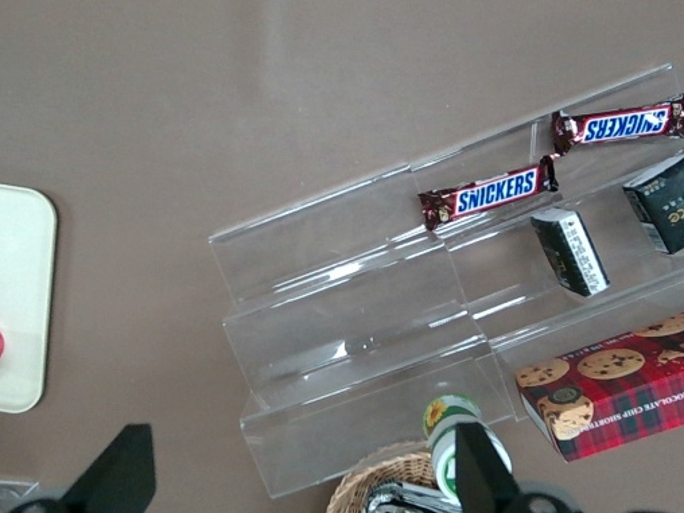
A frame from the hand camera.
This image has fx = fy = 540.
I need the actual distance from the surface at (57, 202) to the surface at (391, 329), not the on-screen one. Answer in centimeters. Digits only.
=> 38.0
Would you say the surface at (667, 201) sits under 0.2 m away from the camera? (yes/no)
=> No.
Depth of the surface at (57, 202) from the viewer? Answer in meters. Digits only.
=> 0.574
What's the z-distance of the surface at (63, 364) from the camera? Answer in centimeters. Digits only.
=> 59.8
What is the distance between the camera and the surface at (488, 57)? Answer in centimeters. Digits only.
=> 55.0
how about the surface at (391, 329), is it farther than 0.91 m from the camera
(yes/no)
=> No.
